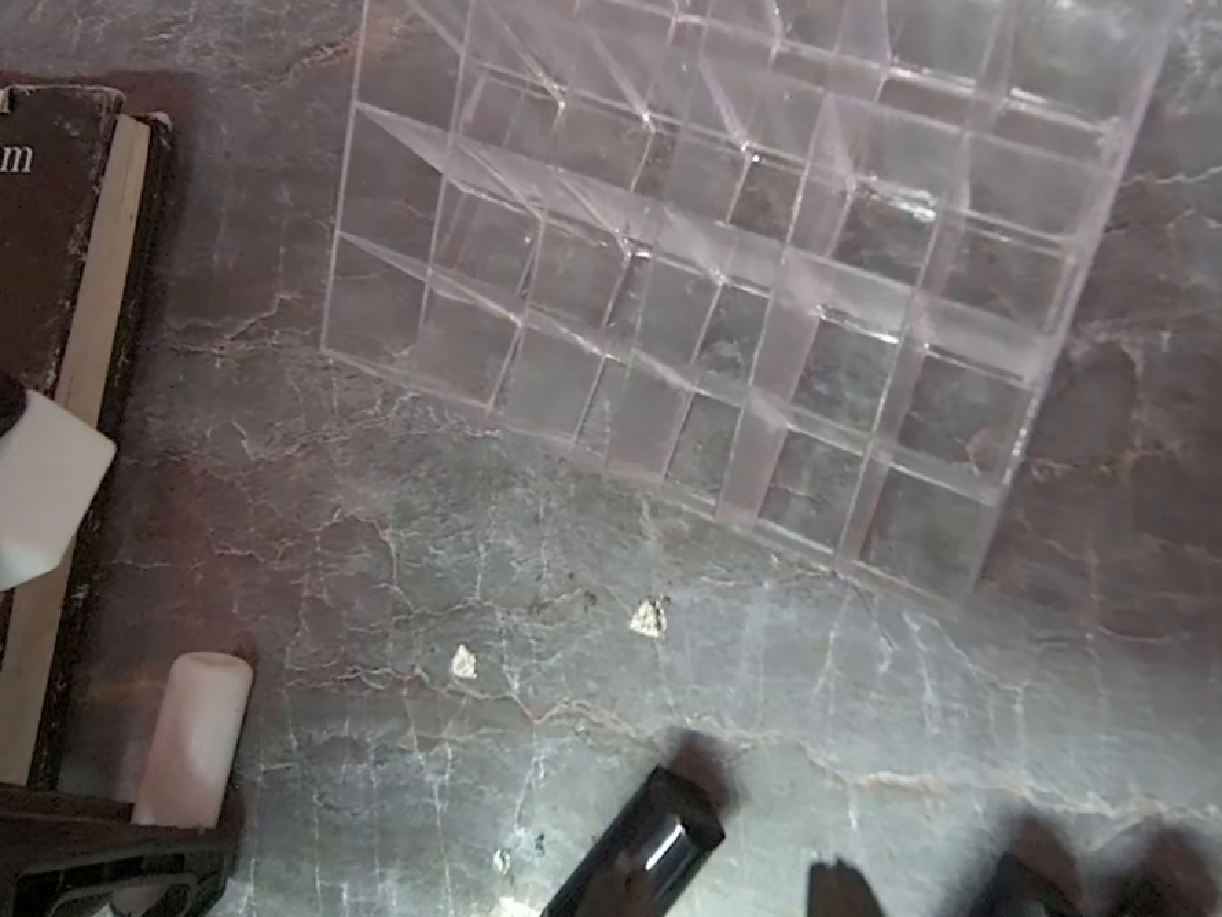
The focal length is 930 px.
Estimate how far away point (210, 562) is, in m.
0.247
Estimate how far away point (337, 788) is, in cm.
22.9
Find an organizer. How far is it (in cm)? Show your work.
Position in the image: (745, 131)
Edge pixels: (351, 121), (1077, 293)
Span in pixels = √((1077 − 351)² + (293 − 121)²) = 746 px
True span ≈ 19.3 cm
Distance from the camera = focal length × true span / span in pixels = 930 × 19.3 / 746 = 24.1 cm
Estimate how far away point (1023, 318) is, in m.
0.203
